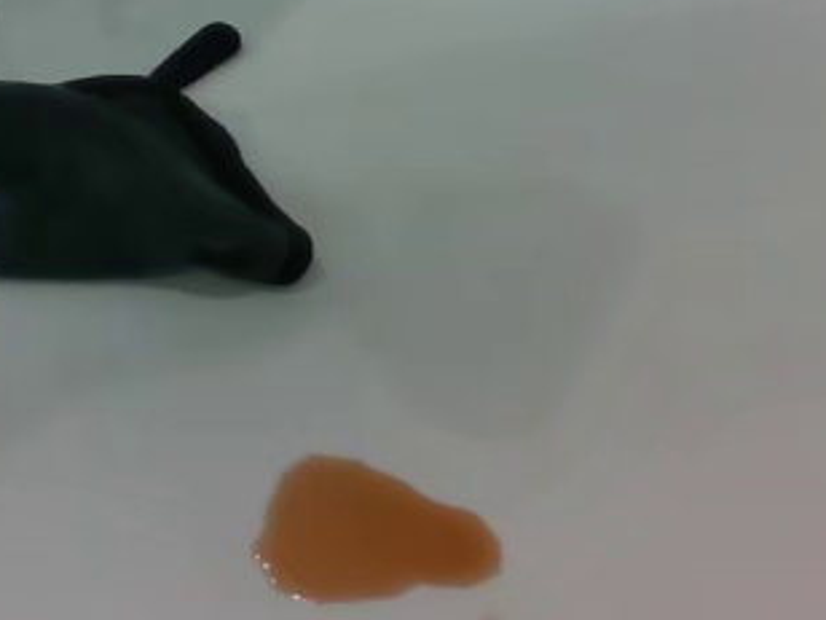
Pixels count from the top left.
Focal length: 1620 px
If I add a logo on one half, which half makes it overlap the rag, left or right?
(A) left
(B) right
A
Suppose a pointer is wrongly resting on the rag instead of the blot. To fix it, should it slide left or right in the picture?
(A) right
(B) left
A
